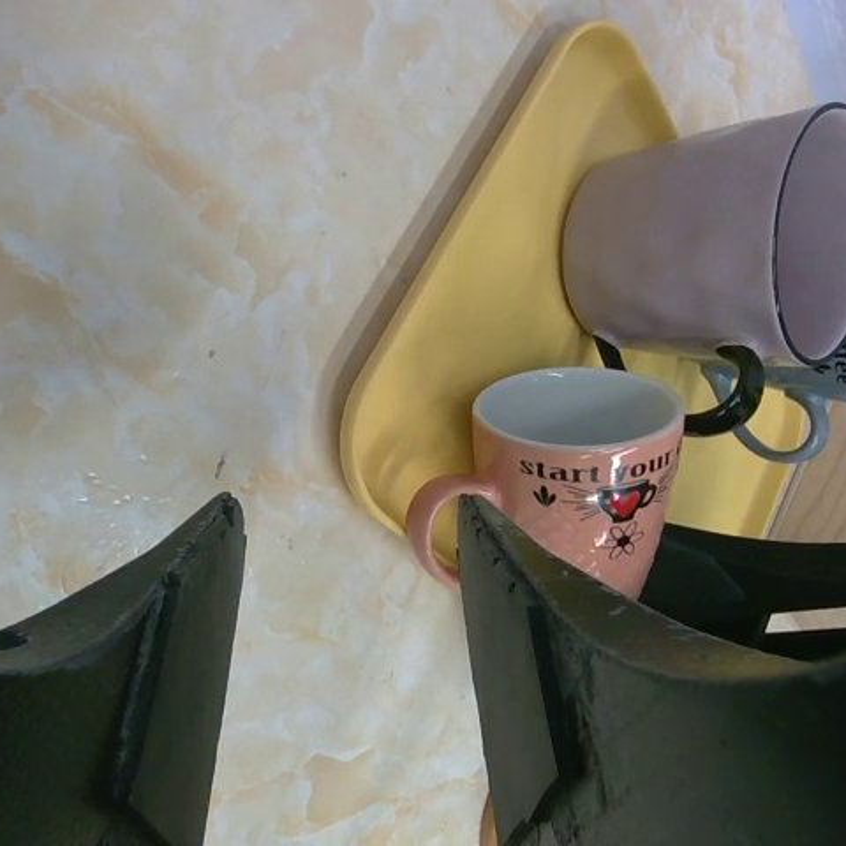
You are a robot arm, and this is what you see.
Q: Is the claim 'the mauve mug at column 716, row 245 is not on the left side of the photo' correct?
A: yes
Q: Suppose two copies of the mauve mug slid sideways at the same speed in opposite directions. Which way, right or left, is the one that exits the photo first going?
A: right
